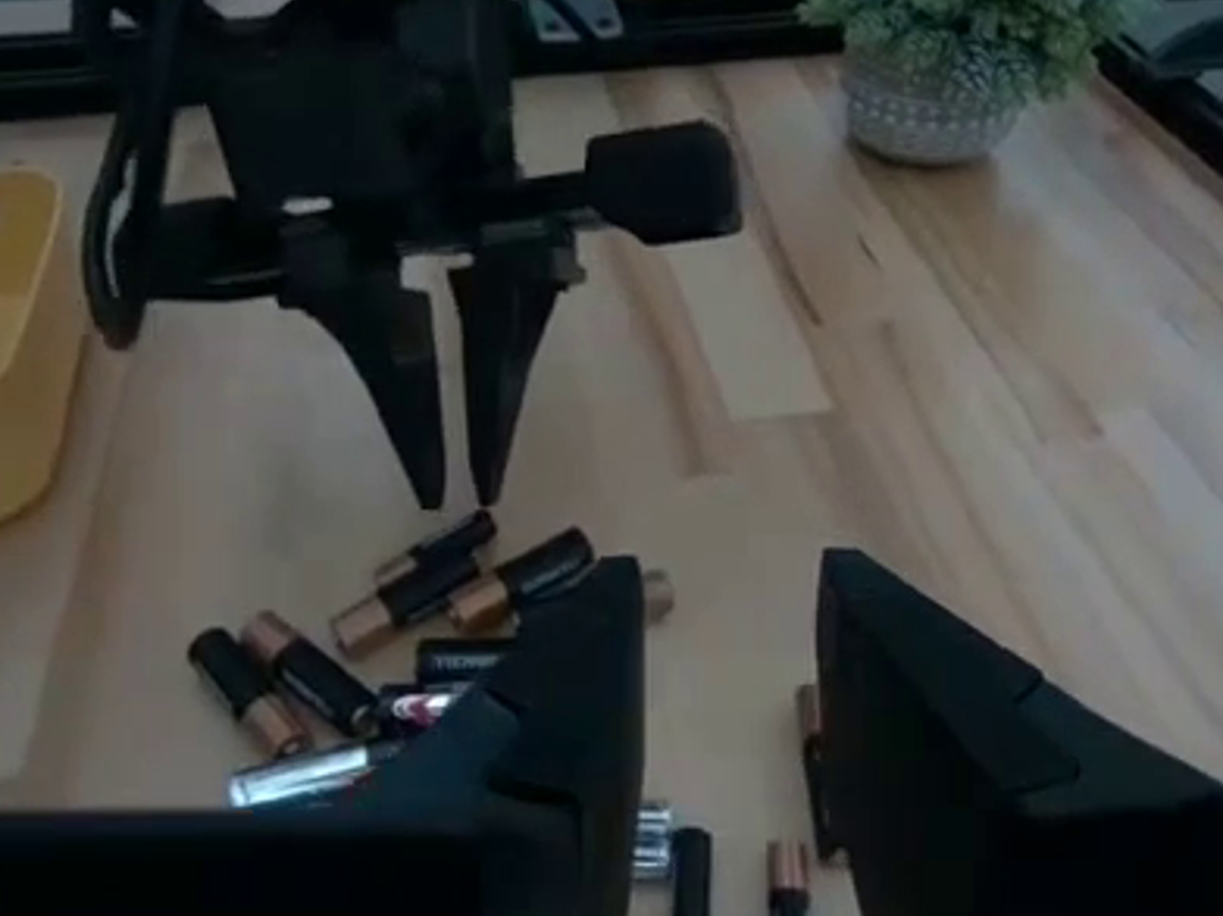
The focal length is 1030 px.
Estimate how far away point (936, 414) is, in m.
0.387
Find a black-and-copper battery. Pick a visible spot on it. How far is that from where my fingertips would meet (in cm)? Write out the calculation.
Where the fingertips would meet: at (712, 601), depth ≈ 10.9 cm
Black-and-copper battery: at (545, 567), depth ≈ 32.3 cm
Forward = object depth − fingertip depth = 32.3 − 10.9 = 21.4 cm
Right of the fingertips ≈ -3.2 cm
Down from the fingertips ≈ 2.6 cm
Distance = √(forward² + right² + down²) = √(21.4² + (-3.2)² + 2.6²) = 21.8 cm
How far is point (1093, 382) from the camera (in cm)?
40.1
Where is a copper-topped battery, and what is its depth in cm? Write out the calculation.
Position in the image: (405, 604)
Edge pixels: (336, 643), (474, 563)
Size in pixels = √((474 − 336)² + (643 − 563)²) = 160 px
Real size ≈ 4.8 cm
Distance = focal length × real size / size in pixels = 1030 × 4.8 / 160 = 30.9 cm
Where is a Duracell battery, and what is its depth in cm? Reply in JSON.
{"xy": [217, 654], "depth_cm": 29.8}
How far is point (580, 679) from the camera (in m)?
0.076
